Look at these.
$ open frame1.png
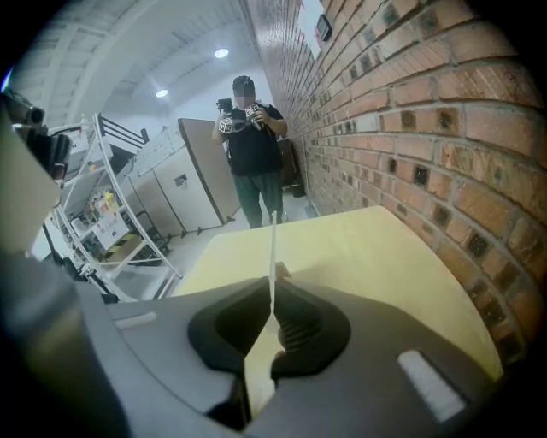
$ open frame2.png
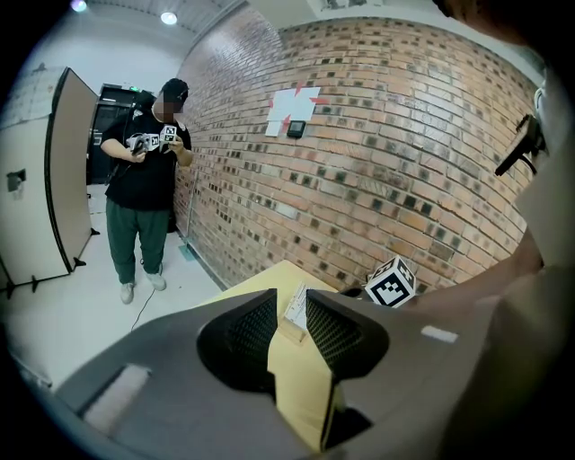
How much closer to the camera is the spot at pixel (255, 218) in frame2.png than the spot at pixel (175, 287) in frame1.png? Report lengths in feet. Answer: 1.2 ft.
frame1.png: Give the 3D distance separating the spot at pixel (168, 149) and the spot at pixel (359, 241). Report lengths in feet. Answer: About 7.9 ft.
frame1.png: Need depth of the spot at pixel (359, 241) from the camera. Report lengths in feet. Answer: About 0.9 ft.
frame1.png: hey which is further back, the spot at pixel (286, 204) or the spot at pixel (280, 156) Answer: The spot at pixel (286, 204).
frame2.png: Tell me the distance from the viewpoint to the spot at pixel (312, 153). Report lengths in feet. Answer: About 2.0 ft.
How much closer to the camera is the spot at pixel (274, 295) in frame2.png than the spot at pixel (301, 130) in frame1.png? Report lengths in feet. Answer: 3.9 ft.
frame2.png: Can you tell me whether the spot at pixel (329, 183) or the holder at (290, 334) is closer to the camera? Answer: The holder at (290, 334).
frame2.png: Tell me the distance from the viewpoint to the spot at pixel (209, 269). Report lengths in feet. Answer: About 4.2 ft.
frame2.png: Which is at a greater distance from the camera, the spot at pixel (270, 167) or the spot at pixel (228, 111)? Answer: The spot at pixel (228, 111).
